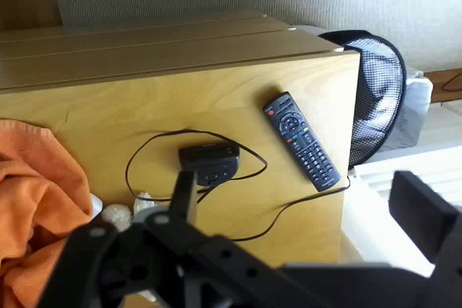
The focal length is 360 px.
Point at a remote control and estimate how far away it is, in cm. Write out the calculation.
Location: (286, 117)
Opposite edges: (289, 151), (315, 134)
Apparent size = √((315 - 289)² + (151 - 134)²) = 31 px
True size ≈ 4.9 cm
Depth = focal length × true size / apparent size = 360 × 4.9 / 31 = 56.9 cm
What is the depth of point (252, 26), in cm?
87.3
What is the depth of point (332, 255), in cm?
77.4
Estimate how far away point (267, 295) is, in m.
0.076
